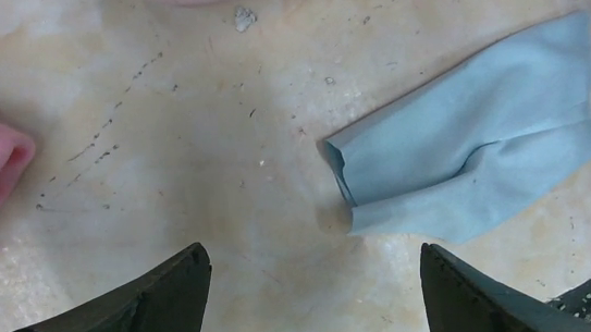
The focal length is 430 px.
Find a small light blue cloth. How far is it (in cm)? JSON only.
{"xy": [457, 156], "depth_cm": 18.0}
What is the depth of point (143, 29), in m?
0.147
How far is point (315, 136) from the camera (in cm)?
16.7
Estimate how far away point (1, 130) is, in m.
0.125
